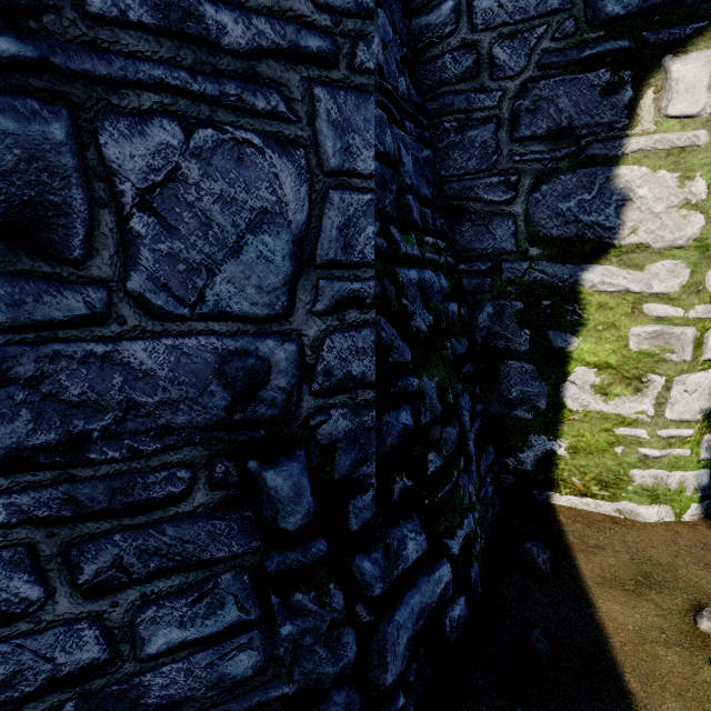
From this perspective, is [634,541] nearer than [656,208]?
No

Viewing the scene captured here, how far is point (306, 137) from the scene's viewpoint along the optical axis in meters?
1.55

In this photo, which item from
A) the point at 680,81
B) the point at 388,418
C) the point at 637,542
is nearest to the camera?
the point at 388,418

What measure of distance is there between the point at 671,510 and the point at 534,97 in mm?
4438

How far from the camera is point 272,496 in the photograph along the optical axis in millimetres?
1688

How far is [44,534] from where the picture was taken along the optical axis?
1489 millimetres

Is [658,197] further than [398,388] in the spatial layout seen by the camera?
Yes

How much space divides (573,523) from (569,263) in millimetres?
2730

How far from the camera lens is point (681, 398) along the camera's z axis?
11.4 feet

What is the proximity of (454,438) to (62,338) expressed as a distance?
2.54 metres

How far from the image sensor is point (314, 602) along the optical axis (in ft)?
5.77

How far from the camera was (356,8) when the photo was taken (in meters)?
1.52

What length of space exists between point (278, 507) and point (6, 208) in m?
1.56

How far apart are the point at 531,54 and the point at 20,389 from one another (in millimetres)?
4597

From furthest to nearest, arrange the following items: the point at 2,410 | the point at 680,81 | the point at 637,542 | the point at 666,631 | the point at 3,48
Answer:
the point at 637,542
the point at 680,81
the point at 666,631
the point at 2,410
the point at 3,48

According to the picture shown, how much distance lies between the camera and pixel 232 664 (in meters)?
1.96

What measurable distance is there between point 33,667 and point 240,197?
2261 millimetres

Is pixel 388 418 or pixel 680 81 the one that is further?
pixel 680 81

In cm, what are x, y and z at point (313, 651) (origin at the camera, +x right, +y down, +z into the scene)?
(-20, 145, 174)

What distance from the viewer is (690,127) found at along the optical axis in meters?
3.02

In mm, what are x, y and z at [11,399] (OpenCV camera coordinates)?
(-1309, 167, 1354)

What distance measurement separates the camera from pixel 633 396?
3.59 metres

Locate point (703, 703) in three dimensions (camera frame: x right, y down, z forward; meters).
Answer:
(2.17, 2.17, 2.21)
